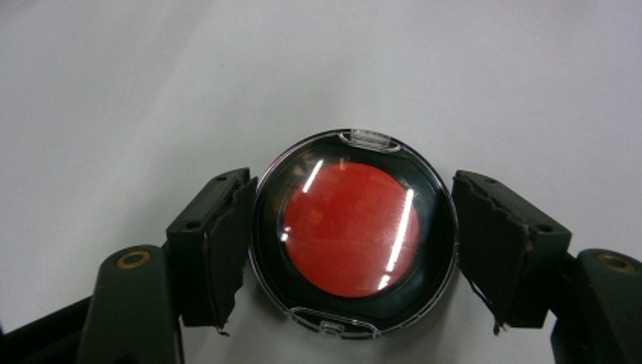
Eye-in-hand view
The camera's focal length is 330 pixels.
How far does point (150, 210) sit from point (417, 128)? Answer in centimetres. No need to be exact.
I'd say 9 cm.
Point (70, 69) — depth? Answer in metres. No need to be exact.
I'd say 0.12 m.
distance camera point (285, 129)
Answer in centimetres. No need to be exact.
It's roughly 12 cm from the lens.
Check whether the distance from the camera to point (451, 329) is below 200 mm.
Yes.
